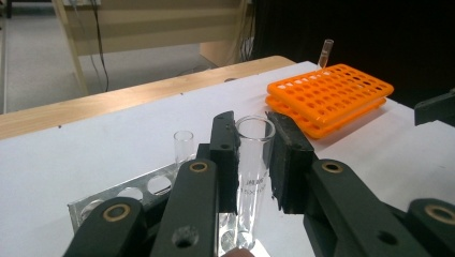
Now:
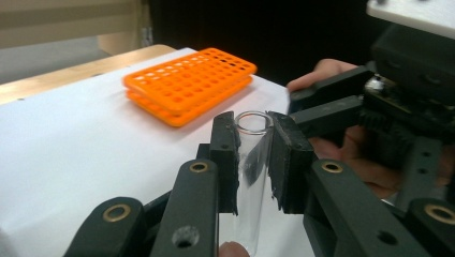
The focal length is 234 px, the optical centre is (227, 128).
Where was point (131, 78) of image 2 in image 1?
[275, 86]
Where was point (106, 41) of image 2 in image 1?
[207, 47]
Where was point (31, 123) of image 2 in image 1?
[192, 115]
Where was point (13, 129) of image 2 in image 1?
[181, 118]
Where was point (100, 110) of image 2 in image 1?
[242, 112]
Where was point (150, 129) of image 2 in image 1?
hidden
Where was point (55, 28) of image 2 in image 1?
[174, 34]
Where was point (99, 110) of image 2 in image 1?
[241, 112]
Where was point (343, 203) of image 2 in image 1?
on the gripper
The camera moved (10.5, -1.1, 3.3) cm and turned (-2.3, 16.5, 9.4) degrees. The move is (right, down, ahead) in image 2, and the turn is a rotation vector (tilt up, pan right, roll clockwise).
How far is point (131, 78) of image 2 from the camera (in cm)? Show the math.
Match in image 1: (275, 86)
Lens distortion: small
With the camera's turn undone = (275, 86) rotated by (2.3, -16.5, -9.4) degrees = (199, 75)
Disparity in x = 199 - 131 = 68 px
Pixels from centre = 199 - 227 = -28 px
Depth = (focal length * move right - pixels from centre * move ahead) / disparity = (234 * 10.5 - (-28) * 3.3) / 68 = (2457 - (-92.4)) / 68 = 2549.4 / 68 = 37.5 cm
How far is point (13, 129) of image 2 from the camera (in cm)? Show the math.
Match in image 1: (181, 118)
Lens distortion: small
With the camera's turn undone = (181, 118) rotated by (2.3, -16.5, -9.4) degrees = (103, 121)
Disparity in x = 103 - 13 = 90 px
Pixels from centre = 103 - 227 = -124 px
Depth = (focal length * move right - pixels from centre * move ahead) / disparity = (234 * 10.5 - (-124) * 3.3) / 90 = (2457 - (-409.2)) / 90 = 2866.2 / 90 = 31.8 cm
